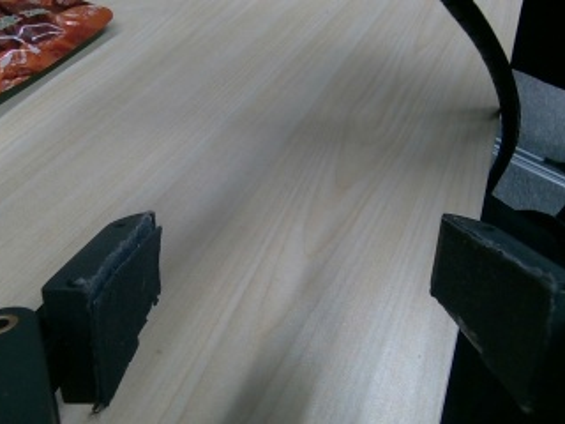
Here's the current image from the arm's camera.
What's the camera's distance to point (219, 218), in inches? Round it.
7 in.
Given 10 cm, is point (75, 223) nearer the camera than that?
No.
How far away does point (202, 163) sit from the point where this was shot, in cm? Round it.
18 cm.
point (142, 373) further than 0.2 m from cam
No.
